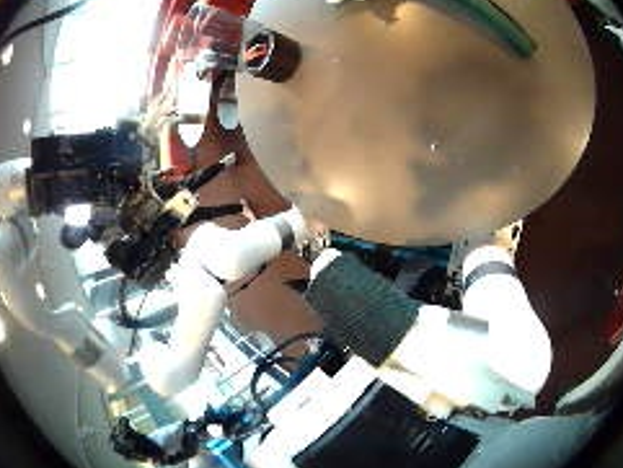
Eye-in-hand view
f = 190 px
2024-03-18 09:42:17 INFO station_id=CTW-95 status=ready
Question: How far is the point at (396, 55) from me, looking through this camera? I need it in cm. Tell me briefly.
Answer: Approximately 23.2 centimeters.

Question: Estimate depth: the point at (210, 254). I need it in cm. Tell me briefly.
Answer: About 36.7 centimeters from the camera.

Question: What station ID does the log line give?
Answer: The log line gives the station ID as CTW-95.

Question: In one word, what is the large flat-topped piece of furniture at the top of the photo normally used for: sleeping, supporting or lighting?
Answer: Supporting

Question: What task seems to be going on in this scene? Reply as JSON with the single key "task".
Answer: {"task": "robot arms working at a tabletop"}

Question: distance from camera to the round table near (427, 143)? I need it in cm. Tell me briefly.
Answer: About 26.8 centimeters from the camera.

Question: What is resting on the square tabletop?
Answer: The tabletop is round, not square; a green object and a dark cylindrical one are on it.

Question: i need the depth for the spot near (267, 53)
I need it in cm. Tell me briefly.
Answer: It's about 31.2 centimeters away.

